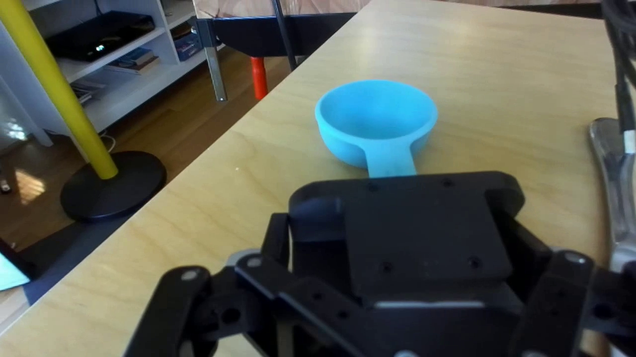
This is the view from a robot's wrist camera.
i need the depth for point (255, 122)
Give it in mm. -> about 265 mm
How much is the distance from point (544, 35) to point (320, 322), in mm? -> about 385 mm
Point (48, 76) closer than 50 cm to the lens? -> no
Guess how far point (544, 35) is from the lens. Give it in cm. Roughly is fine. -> about 35 cm
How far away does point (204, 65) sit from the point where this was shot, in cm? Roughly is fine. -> about 196 cm
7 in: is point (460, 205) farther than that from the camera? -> no
